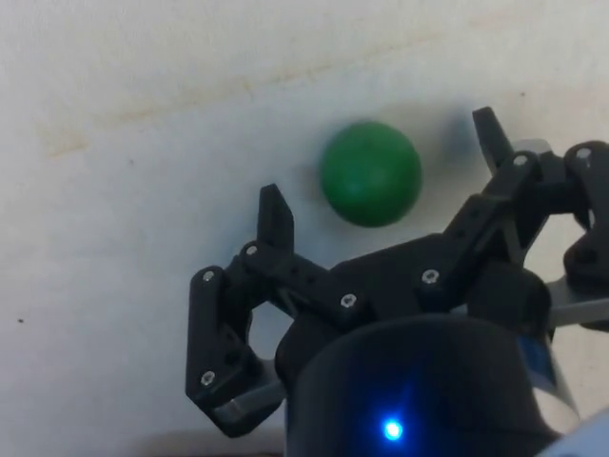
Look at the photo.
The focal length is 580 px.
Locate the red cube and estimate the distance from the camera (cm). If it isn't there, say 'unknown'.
unknown
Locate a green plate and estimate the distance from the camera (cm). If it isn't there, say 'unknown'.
unknown
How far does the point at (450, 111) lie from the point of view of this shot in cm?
24 cm.
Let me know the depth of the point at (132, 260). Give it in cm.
29 cm.
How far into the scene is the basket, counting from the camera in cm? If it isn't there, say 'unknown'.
unknown
